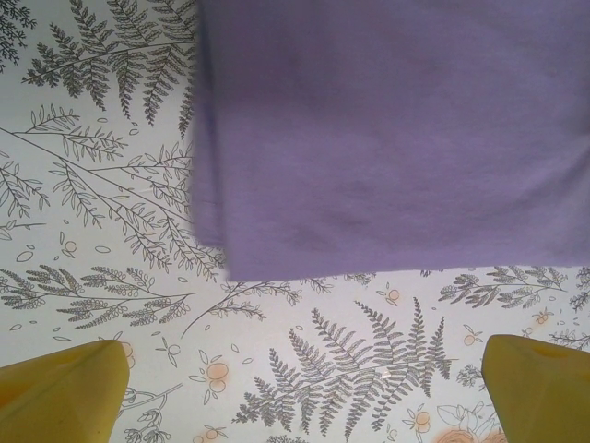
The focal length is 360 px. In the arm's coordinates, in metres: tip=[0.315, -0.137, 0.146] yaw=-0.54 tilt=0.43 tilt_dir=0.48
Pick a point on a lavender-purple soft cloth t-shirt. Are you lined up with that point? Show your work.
Lavender-purple soft cloth t-shirt: pixel (378, 134)
Spot straight below the gripper: (253, 260)
Offset right in the picture ≈ 0.081 m
Offset up in the picture ≈ 0.077 m
Picture right, in the arm's axes = (cos(yaw), sin(yaw)) = (cos(-0.54), sin(-0.54)) = (0.858, -0.514)
Picture up, in the arm's axes = (-sin(yaw), cos(yaw)) = (0.514, 0.858)
Move = offset right × picture right + offset up × picture up = 0.081 × (0.858, -0.514) + 0.077 × (0.514, 0.858) = (0.109, 0.024) m
Target = tip + move = (0.315, -0.137) + (0.109, 0.024) = (0.424, -0.113) m
Length of the move = √(0.109² + 0.024²) = 0.112 m
Lined up (within 0.02 m)? 0.112 ≥ 0.02, so no
